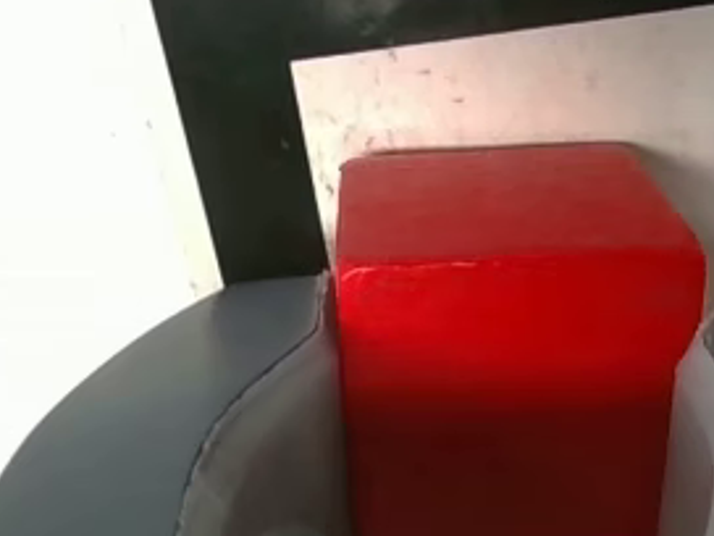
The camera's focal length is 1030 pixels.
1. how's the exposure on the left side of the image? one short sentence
The white area on the left is blown out and overexposed.
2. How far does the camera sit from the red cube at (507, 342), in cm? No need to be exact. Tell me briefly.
Depth: 11 cm.
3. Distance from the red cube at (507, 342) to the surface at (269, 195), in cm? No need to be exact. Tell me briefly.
Close to 6 cm.
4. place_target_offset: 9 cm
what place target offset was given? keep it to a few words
9 cm
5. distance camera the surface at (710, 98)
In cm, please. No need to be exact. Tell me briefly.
It's 15 cm away.
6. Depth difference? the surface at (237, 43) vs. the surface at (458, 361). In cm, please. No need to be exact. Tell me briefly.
Close to 4 cm.
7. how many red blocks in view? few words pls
just one
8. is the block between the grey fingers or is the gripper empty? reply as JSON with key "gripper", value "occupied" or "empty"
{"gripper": "occupied"}
